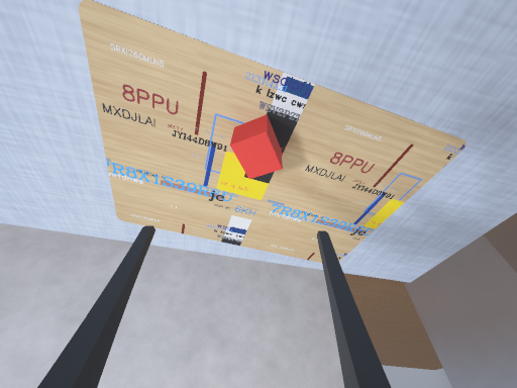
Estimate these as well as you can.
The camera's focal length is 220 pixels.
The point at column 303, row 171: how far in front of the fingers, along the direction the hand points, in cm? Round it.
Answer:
12 centimeters
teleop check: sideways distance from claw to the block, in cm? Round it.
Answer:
right by 1 centimeter
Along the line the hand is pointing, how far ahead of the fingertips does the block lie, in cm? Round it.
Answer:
8 centimeters
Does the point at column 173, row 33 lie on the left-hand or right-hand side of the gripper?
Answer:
left
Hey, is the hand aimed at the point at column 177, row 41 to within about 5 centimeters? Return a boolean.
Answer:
false
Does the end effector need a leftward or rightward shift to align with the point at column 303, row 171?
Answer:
right
